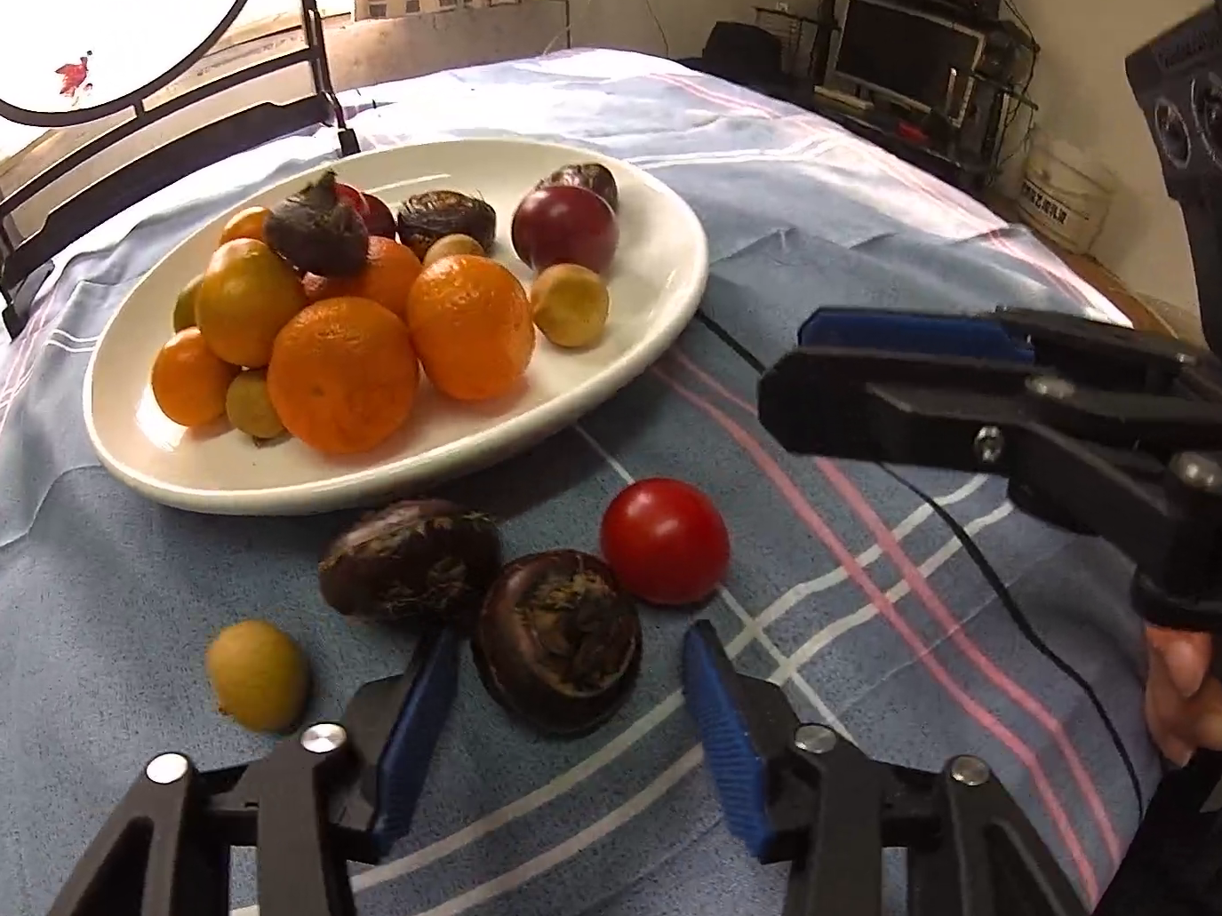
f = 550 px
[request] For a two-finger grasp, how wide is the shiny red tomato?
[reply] 2.9 centimetres
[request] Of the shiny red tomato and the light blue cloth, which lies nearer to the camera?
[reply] the shiny red tomato
